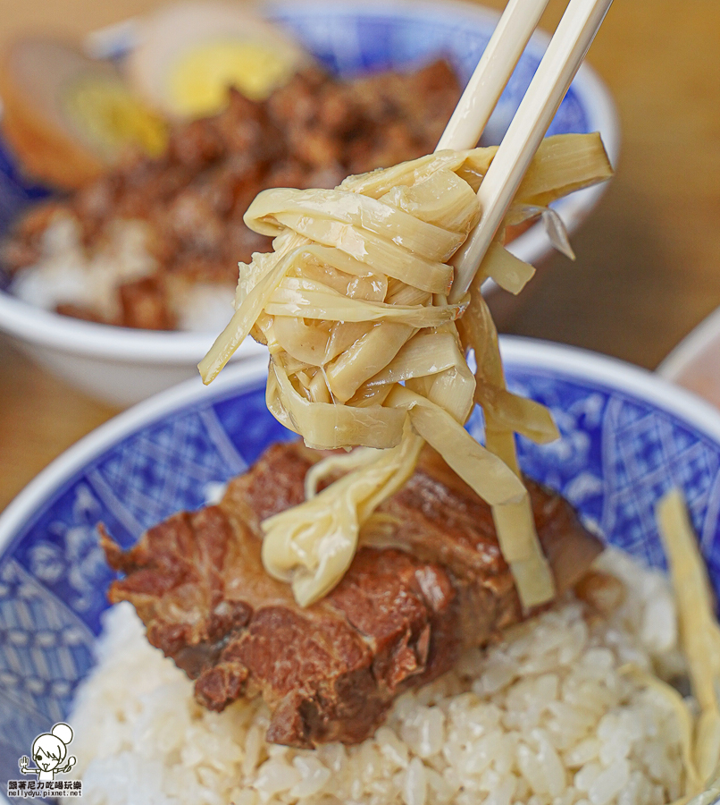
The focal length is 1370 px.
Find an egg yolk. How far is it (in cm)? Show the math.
Location: (222, 73)
Endpoints: (168, 88), (288, 60)
Apparent span = √((288 - 168)² + (88 - 60)²) = 123 px
True span ≈ 3.3 cm
Depth = focal length × true span / apparent span = 1370 × 3.3 / 123 = 36.8 cm
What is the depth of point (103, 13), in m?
0.47
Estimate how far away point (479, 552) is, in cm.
18.8
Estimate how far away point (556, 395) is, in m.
0.23
